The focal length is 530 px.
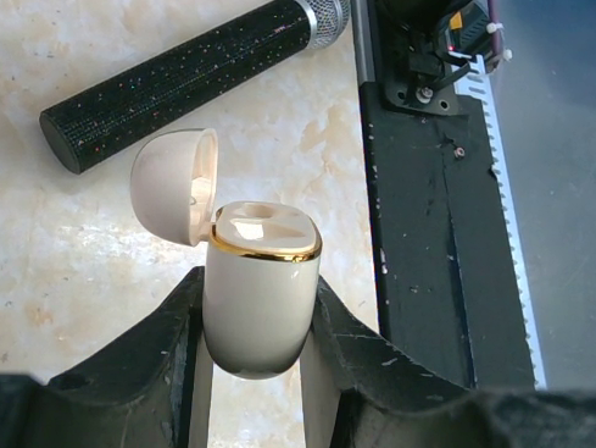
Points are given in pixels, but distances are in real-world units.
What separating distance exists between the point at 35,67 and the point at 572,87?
0.477 m

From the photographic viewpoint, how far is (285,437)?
0.301 metres

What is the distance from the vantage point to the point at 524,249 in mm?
426

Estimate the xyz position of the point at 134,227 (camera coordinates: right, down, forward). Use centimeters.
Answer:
(-9.6, 0.2, 30.1)

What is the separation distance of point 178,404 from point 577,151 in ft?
1.653

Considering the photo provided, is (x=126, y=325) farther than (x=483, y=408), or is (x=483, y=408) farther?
(x=126, y=325)

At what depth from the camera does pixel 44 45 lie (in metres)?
0.312

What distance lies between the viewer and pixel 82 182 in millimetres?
296

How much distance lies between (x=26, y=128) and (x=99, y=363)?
257 millimetres

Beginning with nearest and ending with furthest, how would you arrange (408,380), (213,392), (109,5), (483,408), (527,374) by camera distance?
1. (483,408)
2. (408,380)
3. (213,392)
4. (109,5)
5. (527,374)

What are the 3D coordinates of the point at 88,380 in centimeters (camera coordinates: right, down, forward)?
(-3.0, 2.2, 7.2)

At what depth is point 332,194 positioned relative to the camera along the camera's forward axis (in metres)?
0.369

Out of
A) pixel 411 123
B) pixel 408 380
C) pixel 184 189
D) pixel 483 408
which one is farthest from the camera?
pixel 411 123

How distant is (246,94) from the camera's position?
0.365 metres

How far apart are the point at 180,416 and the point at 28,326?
8.53 inches

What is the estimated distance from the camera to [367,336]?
0.322 feet

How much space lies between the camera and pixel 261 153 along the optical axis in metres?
0.355

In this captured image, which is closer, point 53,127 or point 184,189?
point 184,189

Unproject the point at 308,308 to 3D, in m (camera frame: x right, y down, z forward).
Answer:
(0.002, 0.016, 0.103)

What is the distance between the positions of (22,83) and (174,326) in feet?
0.868

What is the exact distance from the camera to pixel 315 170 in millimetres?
369

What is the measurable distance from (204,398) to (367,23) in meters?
0.388

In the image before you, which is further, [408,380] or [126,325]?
[126,325]
